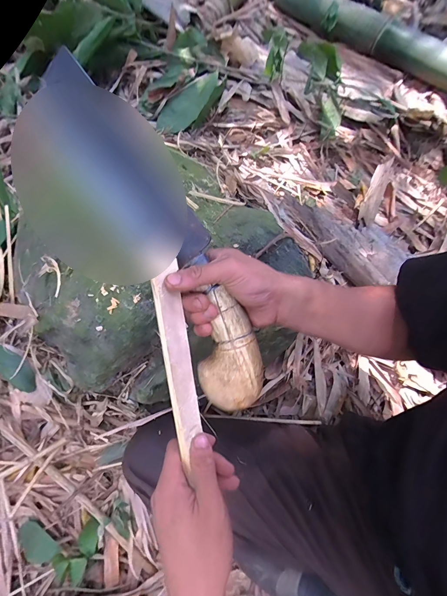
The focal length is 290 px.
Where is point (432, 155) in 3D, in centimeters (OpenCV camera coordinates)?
(53.8, -36.7, 75.4)

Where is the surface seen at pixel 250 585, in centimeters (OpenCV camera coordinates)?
(4.8, 51.1, 52.2)

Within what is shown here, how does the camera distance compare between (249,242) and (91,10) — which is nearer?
(249,242)

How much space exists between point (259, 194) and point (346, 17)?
73.7 centimetres

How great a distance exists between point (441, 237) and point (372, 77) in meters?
0.47

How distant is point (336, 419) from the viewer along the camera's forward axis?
0.61 m

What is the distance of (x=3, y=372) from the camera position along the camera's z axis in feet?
1.59

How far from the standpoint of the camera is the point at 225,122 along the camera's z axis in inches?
28.87

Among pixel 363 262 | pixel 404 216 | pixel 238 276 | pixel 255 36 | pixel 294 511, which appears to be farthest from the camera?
pixel 255 36

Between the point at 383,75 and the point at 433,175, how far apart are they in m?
0.31

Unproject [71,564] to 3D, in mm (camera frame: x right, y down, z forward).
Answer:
(-289, 509, 560)

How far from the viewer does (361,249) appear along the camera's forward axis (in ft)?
1.92

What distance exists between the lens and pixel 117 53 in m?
0.74

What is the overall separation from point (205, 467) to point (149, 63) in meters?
0.90

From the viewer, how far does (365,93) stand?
29.62 inches

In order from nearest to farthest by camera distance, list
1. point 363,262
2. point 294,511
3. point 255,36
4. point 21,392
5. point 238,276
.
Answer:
point 238,276, point 294,511, point 21,392, point 363,262, point 255,36

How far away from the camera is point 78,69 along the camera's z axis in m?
0.27

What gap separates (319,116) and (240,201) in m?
0.41

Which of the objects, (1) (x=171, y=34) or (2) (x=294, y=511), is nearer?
(2) (x=294, y=511)

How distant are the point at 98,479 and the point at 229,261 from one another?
1.934 ft

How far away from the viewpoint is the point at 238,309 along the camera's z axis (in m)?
0.30

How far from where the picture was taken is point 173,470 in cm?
27.2
